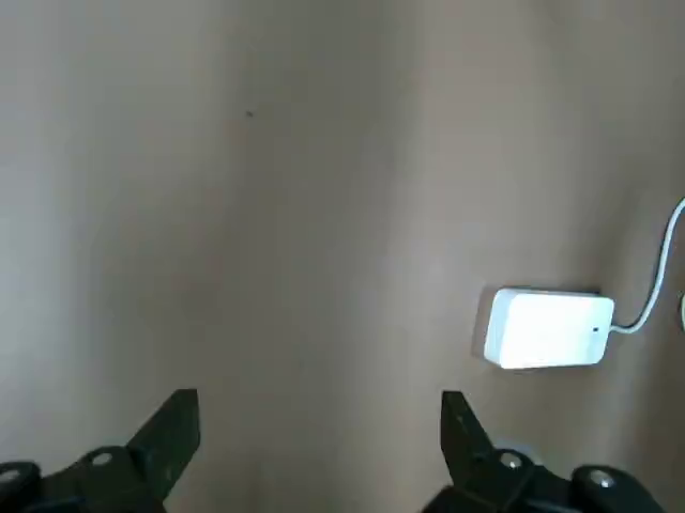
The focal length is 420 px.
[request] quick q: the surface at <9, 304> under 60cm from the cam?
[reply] yes
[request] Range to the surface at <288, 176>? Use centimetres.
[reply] 34.6cm
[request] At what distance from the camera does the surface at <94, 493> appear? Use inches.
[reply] 3.2in
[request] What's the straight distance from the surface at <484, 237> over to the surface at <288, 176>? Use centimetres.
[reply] 22.8cm
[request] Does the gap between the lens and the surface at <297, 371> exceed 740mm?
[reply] no
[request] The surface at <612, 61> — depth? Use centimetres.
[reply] 48.8cm
